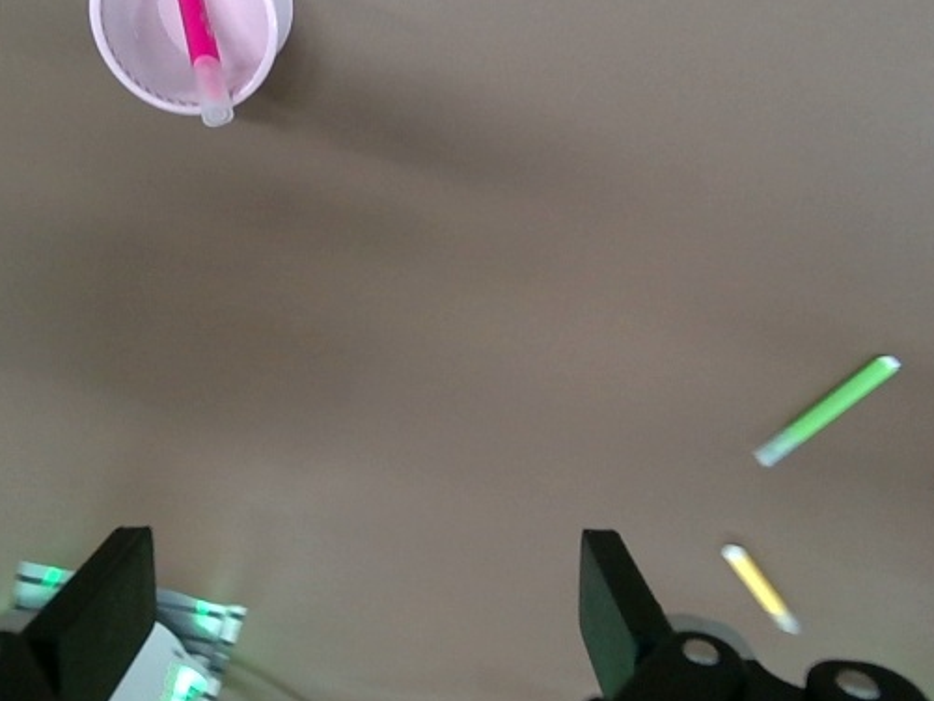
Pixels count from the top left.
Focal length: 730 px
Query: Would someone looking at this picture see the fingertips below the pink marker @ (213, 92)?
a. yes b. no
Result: a
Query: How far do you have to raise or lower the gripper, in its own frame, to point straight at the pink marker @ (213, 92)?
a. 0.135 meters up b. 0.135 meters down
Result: a
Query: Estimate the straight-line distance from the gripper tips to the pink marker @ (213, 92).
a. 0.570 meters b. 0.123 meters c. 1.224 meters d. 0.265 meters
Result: d
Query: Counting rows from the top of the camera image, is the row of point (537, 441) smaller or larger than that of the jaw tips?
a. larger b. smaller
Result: b
